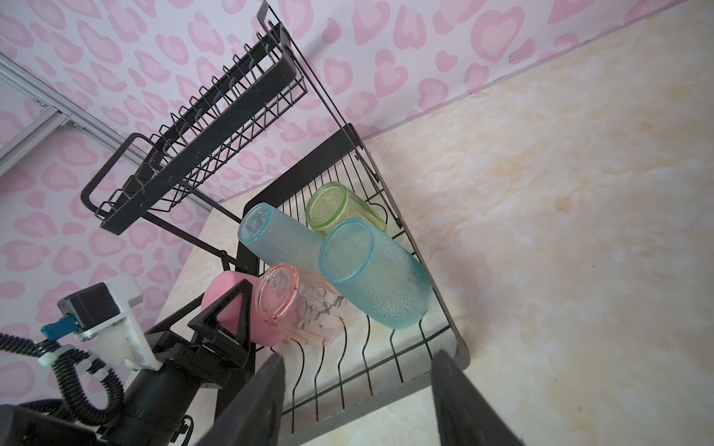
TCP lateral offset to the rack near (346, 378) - Left 11 millimeters
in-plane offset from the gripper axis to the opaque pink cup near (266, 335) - Left 121 millimeters, then down 189 millimeters
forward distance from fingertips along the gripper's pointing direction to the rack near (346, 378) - 117 millimeters
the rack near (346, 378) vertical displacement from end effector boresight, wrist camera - Down 184 millimeters
